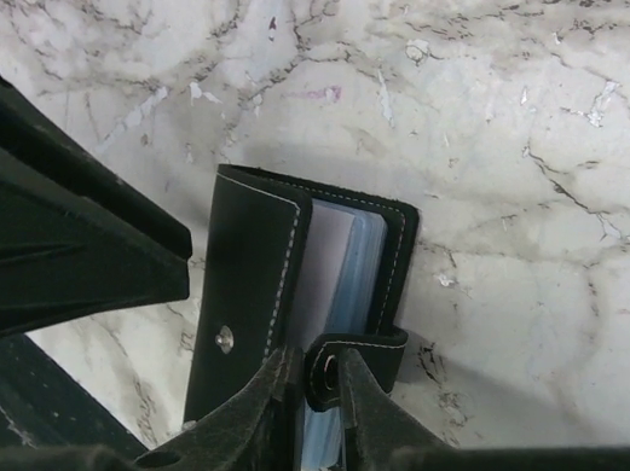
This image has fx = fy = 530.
How far should you strafe to line up with the card holder at (259,222)? Report lengths in inches. Leave out the unit. Use signs: + is left.
=> 0.8
how far in front of the tool tip is the card holder at (259,222), along the approach
Report lengths in inches. Leave out the unit.
=> 1.5
